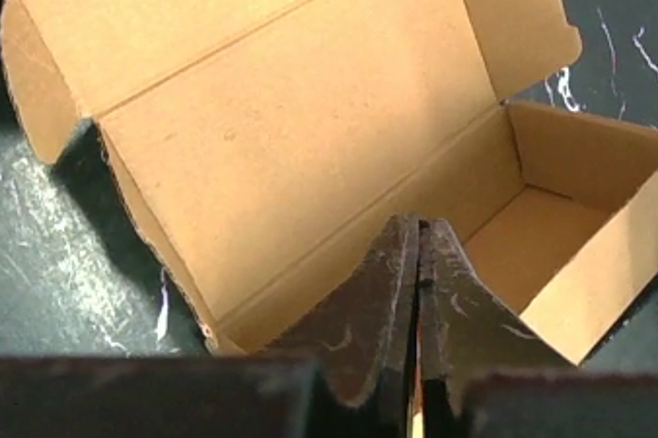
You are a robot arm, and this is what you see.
Question: Measure how far the box at <294, 59> is from the gripper's fingertips. Reply in plain English.
Answer: Distance is 0.164 meters.

